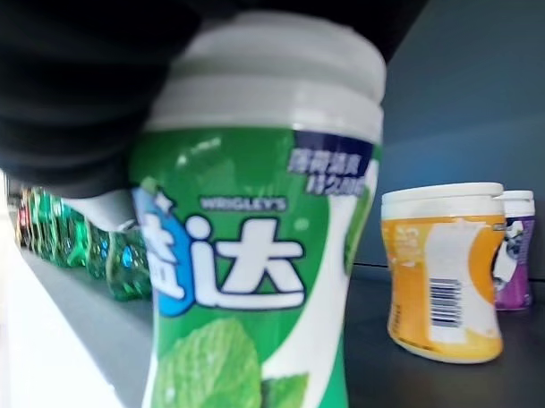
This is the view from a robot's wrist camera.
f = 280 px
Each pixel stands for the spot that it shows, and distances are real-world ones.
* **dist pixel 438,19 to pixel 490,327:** 324 millimeters
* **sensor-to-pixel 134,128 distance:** 56 millimeters
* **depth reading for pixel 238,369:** 53 millimeters
